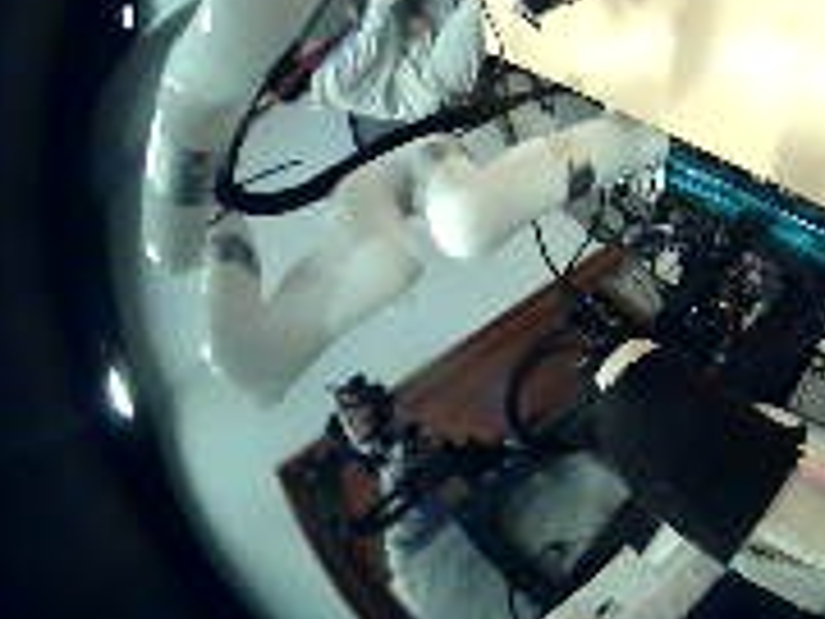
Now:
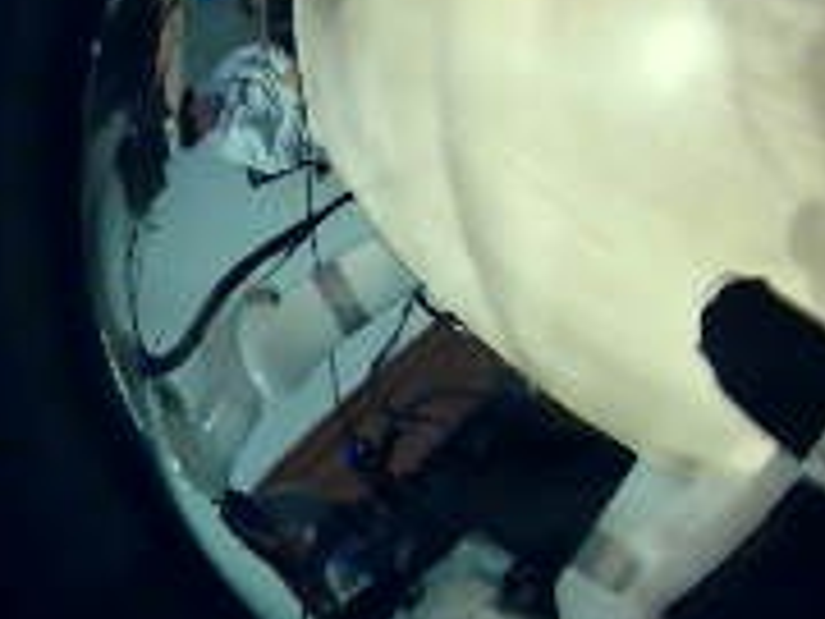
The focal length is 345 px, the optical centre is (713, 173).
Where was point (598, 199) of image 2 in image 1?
out of view
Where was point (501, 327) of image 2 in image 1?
[809, 130]
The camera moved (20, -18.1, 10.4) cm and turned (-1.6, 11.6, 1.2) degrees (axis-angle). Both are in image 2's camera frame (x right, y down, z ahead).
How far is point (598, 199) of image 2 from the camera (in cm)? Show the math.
In image 1: out of view, so can't triangulate
Depth by eye ≈ 12.7 cm
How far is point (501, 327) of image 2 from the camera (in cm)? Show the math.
In image 1: (809, 130)
Lens distortion: too large to triangulate
Depth by eye ≈ 24.2 cm
